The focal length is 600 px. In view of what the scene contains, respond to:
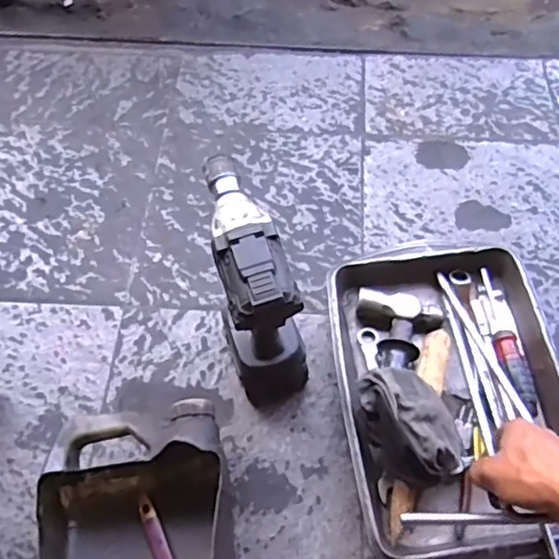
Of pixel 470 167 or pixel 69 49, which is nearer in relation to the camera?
pixel 470 167

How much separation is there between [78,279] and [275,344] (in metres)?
0.304

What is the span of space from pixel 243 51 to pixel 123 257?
41.3cm

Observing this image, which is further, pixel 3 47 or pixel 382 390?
pixel 3 47

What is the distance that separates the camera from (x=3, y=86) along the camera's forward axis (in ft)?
3.126

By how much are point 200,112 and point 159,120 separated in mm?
63

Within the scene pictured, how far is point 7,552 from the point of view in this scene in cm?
64.3

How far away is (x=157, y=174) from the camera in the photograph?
86.6 cm

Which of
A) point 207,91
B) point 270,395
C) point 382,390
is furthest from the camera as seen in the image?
point 207,91

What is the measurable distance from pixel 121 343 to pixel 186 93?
0.415 metres

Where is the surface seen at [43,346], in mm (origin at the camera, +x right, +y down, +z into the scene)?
(-280, 79, 747)

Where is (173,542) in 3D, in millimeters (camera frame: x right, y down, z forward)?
(-107, 266, 633)

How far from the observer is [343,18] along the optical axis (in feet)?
3.579

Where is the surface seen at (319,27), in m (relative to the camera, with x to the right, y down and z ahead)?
(0.074, -0.459, 1.076)

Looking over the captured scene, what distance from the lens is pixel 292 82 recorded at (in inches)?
37.25

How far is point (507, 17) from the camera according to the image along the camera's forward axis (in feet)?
3.576

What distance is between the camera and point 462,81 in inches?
37.07

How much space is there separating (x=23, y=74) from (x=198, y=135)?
1.014 feet

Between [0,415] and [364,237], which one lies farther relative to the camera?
[364,237]

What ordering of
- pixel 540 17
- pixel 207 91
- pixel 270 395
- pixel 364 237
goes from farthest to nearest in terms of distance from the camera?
1. pixel 540 17
2. pixel 207 91
3. pixel 364 237
4. pixel 270 395

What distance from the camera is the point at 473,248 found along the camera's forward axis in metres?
0.735

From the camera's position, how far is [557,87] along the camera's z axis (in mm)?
921

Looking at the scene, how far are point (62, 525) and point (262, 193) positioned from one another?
1.524 feet
